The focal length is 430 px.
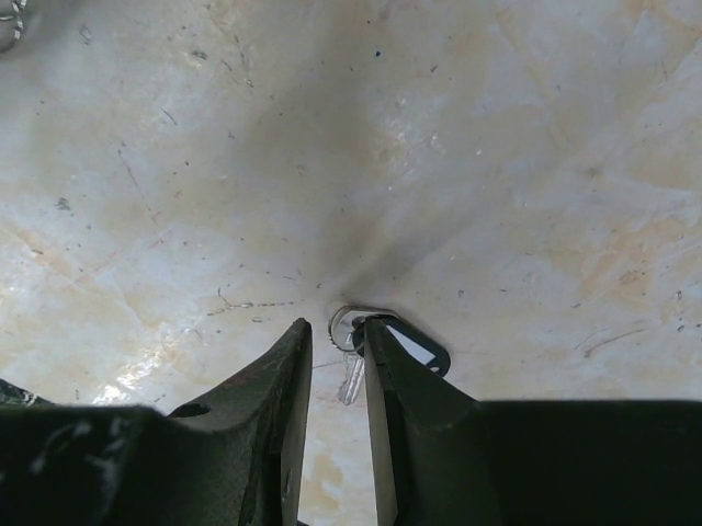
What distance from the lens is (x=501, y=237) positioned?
15.3cm

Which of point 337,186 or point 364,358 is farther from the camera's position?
point 364,358

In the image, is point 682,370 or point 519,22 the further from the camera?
point 682,370

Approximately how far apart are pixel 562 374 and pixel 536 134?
0.12 meters

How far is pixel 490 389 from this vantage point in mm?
195

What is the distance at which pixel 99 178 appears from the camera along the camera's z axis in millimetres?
130

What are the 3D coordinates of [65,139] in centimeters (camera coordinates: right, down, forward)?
(-8.3, -3.7, 12.3)

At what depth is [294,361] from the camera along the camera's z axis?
0.343 ft

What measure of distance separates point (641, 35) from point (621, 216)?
5.9 cm

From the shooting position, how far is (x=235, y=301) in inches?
6.21

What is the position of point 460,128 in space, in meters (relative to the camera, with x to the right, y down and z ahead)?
(0.033, -0.042, 0.131)

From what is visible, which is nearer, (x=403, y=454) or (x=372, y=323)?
(x=403, y=454)

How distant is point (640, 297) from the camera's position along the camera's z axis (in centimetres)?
17.3

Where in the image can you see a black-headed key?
(422, 353)

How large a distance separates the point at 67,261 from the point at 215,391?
0.312 feet

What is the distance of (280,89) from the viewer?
0.12 metres

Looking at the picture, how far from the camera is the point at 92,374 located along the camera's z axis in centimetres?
17.1

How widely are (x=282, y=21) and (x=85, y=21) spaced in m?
0.05
